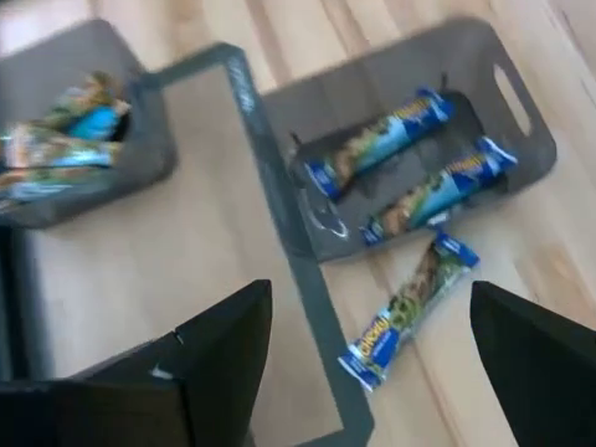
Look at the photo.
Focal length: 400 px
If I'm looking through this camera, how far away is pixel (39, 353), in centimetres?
40.3
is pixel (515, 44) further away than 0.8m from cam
No.
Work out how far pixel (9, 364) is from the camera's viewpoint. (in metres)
0.391
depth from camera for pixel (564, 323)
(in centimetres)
7.4
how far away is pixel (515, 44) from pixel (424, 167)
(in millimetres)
147
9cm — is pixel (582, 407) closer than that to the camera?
Yes.
